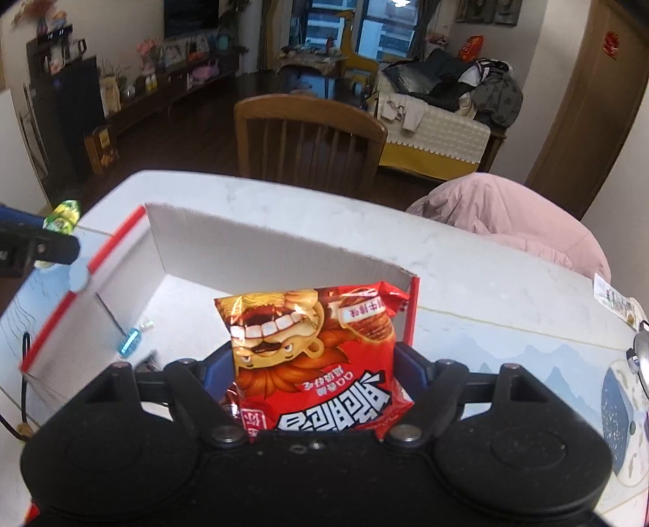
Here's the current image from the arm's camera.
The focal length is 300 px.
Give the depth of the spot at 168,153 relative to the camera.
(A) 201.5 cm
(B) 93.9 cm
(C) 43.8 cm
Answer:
(A)
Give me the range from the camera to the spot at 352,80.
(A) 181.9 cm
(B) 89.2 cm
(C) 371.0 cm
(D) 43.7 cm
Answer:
(C)
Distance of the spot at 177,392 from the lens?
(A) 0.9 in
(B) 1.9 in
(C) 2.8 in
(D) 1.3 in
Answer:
(C)
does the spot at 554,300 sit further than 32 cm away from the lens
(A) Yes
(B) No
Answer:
(A)
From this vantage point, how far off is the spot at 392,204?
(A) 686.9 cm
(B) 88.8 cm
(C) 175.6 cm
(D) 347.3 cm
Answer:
(C)
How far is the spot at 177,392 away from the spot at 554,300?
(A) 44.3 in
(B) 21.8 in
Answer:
(B)
